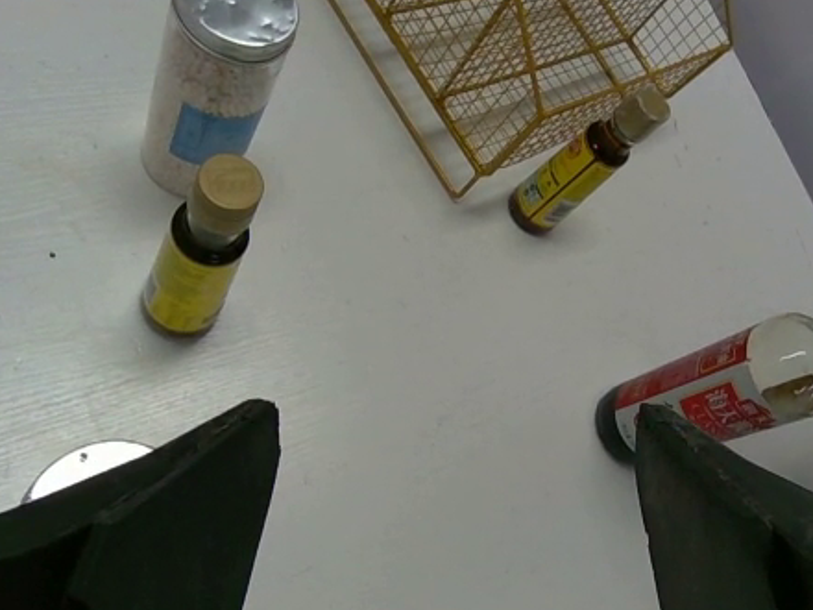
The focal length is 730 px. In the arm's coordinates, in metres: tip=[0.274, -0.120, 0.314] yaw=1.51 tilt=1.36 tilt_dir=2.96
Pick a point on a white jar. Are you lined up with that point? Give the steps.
White jar: pixel (231, 13)
Spot straight below the gripper: (196, 573)
Error right in the picture ~ -0.050 m (measured parallel to the ground, though from here the point appears right of the landing spot)
Error up in the picture ~ 0.230 m
Picture right, in the arm's axes = (cos(yaw), sin(yaw)) = (cos(1.51), sin(1.51)) = (0.061, 0.998)
Picture up, in the arm's axes = (-sin(yaw), cos(yaw)) = (-0.998, 0.061)
Move = error right * picture right + error up * picture up = -0.050 * (0.061, 0.998) + 0.230 * (-0.998, 0.061) = (-0.233, -0.036) m
Target = tip + move = (0.274, -0.120) + (-0.233, -0.036) = (0.041, -0.156) m
Distance to move = sqrt((-0.233)**2 + (-0.036)**2) = 0.236 m
Lined up (within 0.02 m)? 0.236 >= 0.02, so no
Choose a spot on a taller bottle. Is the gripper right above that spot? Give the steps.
Taller bottle: pixel (782, 372)
Spot straight below the gripper: (196, 573)
Error right in the picture ~ 0.278 m
Error up in the picture ~ 0.112 m
Picture right, in the arm's axes = (cos(yaw), sin(yaw)) = (cos(1.51), sin(1.51)) = (0.061, 0.998)
Picture up, in the arm's axes = (-sin(yaw), cos(yaw)) = (-0.998, 0.061)
Move = error right * picture right + error up * picture up = 0.278 * (0.061, 0.998) + 0.112 * (-0.998, 0.061) = (-0.095, 0.284) m
Target = tip + move = (0.274, -0.120) + (-0.095, 0.284) = (0.179, 0.164) m
Distance to move = sqrt((-0.095)**2 + 0.284**2) = 0.299 m
Lined up (within 0.02 m)? 0.299 >= 0.02, so no
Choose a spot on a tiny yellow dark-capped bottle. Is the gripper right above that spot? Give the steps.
Tiny yellow dark-capped bottle: pixel (207, 235)
Spot straight below the gripper: (196, 573)
Error right in the picture ~ -0.038 m
Error up in the picture ~ 0.128 m
Picture right, in the arm's axes = (cos(yaw), sin(yaw)) = (cos(1.51), sin(1.51)) = (0.061, 0.998)
Picture up, in the arm's axes = (-sin(yaw), cos(yaw)) = (-0.998, 0.061)
Move = error right * picture right + error up * picture up = -0.038 * (0.061, 0.998) + 0.128 * (-0.998, 0.061) = (-0.130, -0.030) m
Target = tip + move = (0.274, -0.120) + (-0.130, -0.030) = (0.144, -0.150) m
Distance to move = sqrt((-0.130)**2 + (-0.030)**2) = 0.133 m
Lined up (within 0.02 m)? 0.133 >= 0.02, so no
